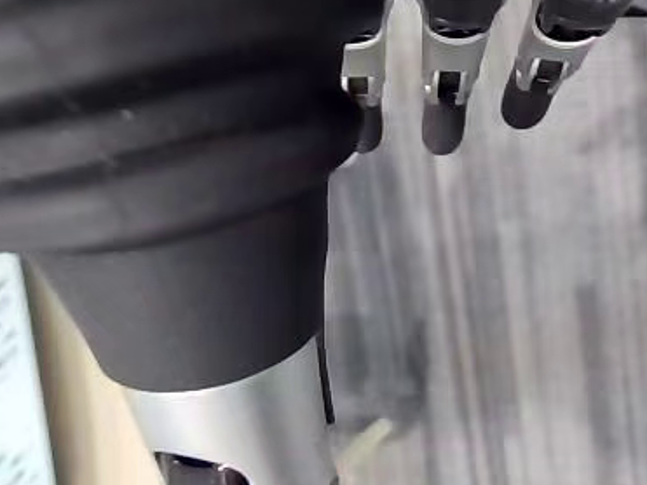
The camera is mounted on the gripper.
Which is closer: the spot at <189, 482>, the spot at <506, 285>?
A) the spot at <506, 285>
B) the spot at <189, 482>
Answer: B
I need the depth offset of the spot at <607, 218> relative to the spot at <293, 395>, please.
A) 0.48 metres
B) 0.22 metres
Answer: A
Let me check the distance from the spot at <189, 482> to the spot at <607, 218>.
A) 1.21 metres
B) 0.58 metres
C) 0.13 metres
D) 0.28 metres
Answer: B
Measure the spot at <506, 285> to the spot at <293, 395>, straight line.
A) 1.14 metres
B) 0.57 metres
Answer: B
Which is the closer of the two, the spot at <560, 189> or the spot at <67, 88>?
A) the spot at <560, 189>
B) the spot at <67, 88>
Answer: B
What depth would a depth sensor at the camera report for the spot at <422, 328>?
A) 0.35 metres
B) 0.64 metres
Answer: B
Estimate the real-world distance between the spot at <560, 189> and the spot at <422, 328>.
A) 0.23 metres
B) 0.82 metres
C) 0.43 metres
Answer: A
